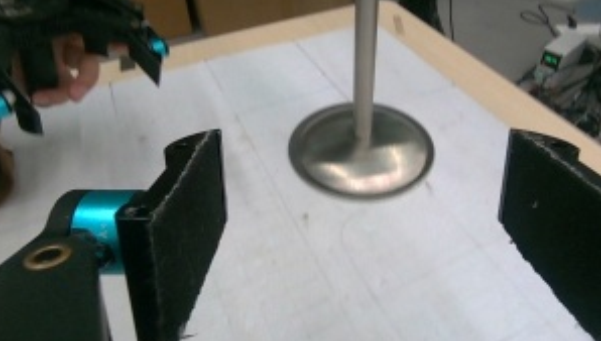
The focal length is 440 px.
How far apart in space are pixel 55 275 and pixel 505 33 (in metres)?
2.20

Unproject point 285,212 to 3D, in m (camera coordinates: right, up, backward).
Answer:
(-0.013, -0.037, -0.396)

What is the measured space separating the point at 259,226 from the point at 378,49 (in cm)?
32.9

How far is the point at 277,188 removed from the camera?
1.370ft

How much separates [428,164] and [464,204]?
5.5cm

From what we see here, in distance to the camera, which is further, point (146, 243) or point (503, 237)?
point (503, 237)

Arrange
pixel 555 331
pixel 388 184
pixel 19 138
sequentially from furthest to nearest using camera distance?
pixel 19 138 > pixel 388 184 > pixel 555 331

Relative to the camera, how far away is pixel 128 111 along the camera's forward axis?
518 millimetres

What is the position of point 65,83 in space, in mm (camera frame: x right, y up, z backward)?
(-196, 73, -369)

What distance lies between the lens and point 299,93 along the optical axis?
0.52 metres

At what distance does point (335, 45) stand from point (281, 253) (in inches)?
13.66

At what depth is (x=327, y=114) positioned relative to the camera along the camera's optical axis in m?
0.48

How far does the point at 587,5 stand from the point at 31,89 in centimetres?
252.6

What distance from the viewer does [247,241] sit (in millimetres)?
376

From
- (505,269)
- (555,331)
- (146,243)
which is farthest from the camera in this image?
(505,269)

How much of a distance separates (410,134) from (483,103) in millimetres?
132

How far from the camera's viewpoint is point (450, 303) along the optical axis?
1.064ft

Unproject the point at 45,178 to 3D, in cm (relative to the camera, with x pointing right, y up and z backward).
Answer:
(-25.2, -0.7, -44.5)

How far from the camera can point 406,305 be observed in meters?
0.33

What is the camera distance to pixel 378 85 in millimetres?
530

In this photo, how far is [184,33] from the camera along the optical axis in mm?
1953

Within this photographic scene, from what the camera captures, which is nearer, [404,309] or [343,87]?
[404,309]

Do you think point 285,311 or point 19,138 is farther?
point 19,138
